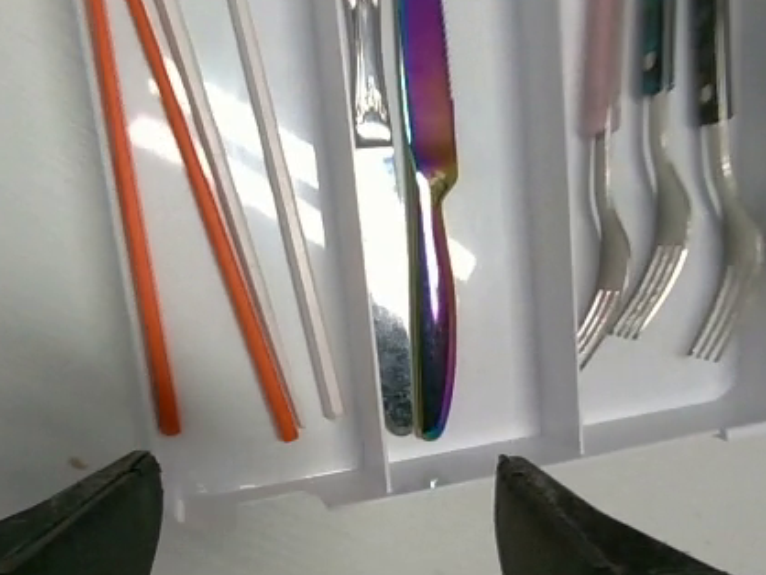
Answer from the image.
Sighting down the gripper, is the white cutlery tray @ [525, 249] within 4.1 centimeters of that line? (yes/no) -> No
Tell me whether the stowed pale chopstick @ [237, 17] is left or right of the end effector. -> Left for the stowed pale chopstick @ [237, 17].
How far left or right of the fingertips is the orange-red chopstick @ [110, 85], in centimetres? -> Probably 7.8 centimeters left.
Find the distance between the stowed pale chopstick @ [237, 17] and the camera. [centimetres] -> Looks like 25.2 centimeters.
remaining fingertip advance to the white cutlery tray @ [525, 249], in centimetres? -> 15.0 centimeters.
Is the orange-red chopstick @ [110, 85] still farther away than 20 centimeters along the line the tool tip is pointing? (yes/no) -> No
